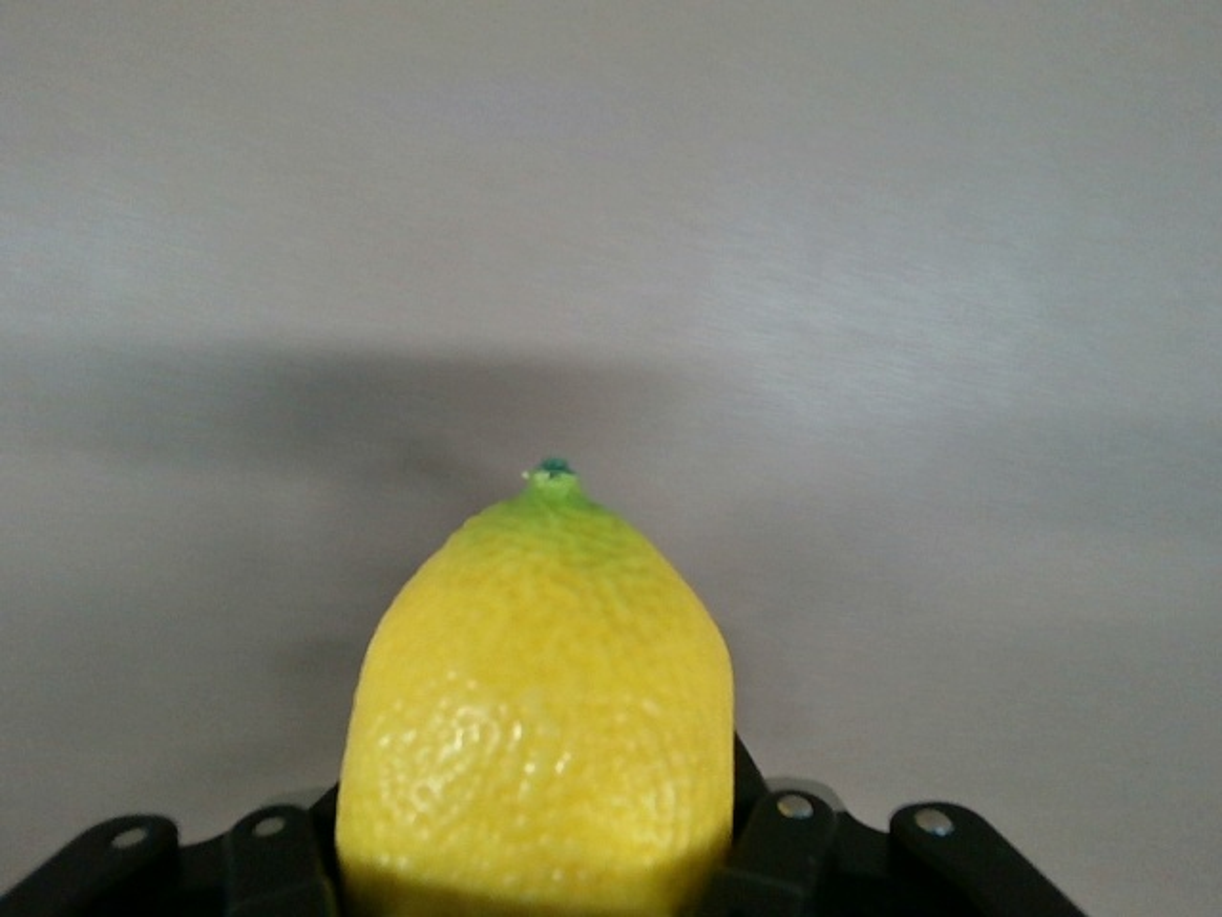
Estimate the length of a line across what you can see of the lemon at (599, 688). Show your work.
Physical size ≈ 5.8 cm
Opposite edges: (358, 688), (732, 688)
Apparent size = 732 - 358 = 374 px
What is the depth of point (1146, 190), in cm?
19.0
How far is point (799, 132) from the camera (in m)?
0.189
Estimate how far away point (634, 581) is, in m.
0.112
